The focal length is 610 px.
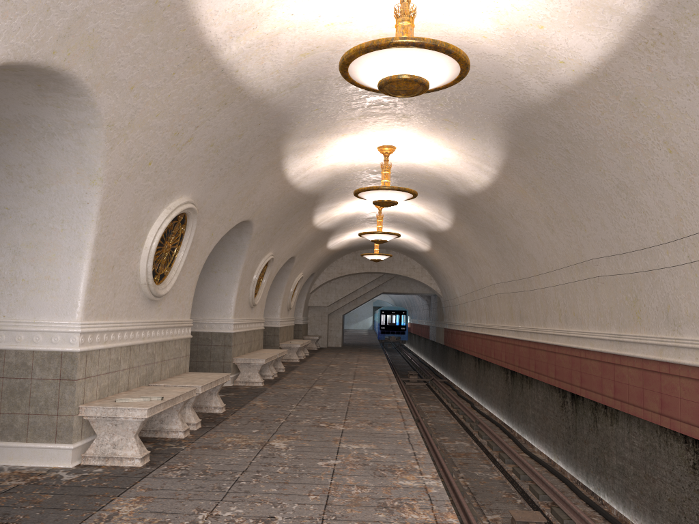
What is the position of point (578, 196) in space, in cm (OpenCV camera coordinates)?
(280, -80, 740)

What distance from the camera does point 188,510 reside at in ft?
13.5

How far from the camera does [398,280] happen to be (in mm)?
26197

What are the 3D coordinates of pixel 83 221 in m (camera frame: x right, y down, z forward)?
(-2.28, -0.35, 5.18)

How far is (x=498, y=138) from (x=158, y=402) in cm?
519

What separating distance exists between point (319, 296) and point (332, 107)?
17.6 metres

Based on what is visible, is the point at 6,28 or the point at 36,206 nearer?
the point at 6,28

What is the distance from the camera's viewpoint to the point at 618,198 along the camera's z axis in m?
6.53

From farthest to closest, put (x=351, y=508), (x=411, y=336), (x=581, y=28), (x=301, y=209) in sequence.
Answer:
(x=411, y=336) > (x=301, y=209) > (x=581, y=28) > (x=351, y=508)

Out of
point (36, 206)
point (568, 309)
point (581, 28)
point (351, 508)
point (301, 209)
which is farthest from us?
point (301, 209)

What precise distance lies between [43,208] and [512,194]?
662 cm

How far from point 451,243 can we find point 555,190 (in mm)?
8011

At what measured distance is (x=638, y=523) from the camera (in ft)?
23.0

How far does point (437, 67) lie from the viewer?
175 inches

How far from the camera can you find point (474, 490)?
8.83 m

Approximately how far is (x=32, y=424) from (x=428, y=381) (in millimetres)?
18867

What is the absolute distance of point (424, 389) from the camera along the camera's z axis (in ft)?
69.0

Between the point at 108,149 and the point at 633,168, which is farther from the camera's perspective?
the point at 633,168

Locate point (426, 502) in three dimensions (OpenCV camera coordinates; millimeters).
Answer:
(568, 1765, 4440)

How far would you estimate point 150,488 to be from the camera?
15.1 feet

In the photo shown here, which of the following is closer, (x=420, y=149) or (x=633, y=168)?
(x=633, y=168)

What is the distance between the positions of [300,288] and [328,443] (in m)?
14.2

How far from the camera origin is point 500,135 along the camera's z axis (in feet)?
25.2
